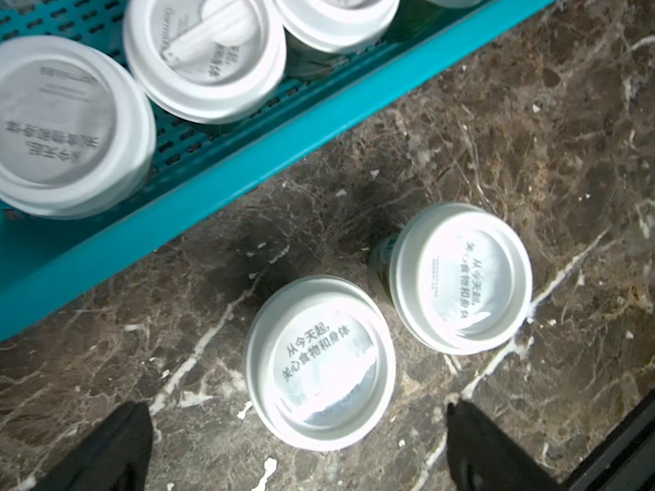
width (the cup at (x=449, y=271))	6.9 cm.
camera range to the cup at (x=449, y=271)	17.8 cm.
